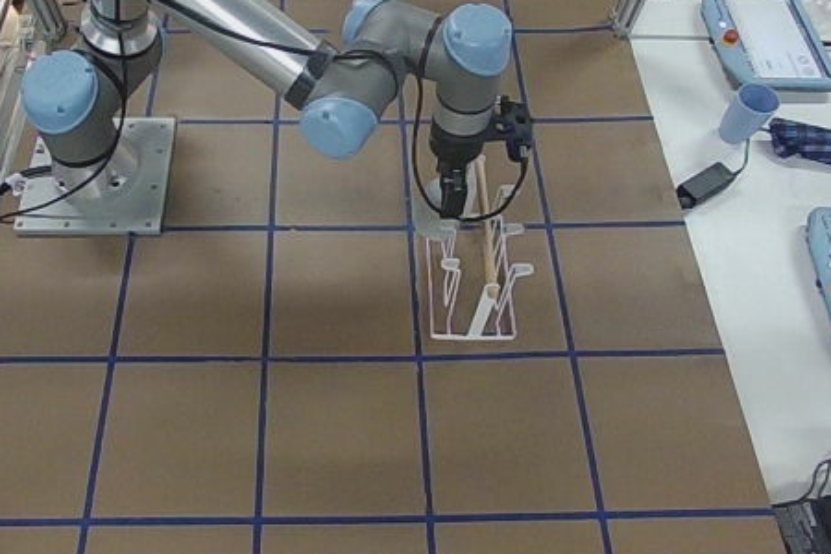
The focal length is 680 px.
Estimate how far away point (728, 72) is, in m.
1.430
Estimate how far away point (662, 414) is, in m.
1.014
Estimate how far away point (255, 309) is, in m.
1.110
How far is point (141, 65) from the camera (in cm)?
110.1
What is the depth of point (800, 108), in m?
1.407
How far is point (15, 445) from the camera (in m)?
1.000
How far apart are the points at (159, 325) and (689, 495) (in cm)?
82.3
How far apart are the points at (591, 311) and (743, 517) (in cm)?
34.9
